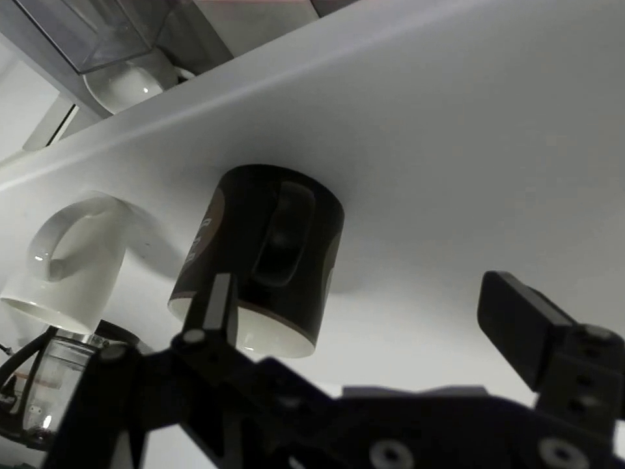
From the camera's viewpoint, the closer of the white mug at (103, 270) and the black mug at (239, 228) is the black mug.
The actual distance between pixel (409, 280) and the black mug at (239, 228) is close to 6.3 inches.
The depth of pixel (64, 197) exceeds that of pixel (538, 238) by 4.2 inches.
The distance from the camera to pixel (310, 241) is 9.9 inches.
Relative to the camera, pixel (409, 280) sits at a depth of 13.7 inches.
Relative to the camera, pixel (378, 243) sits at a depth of 12.3 inches.
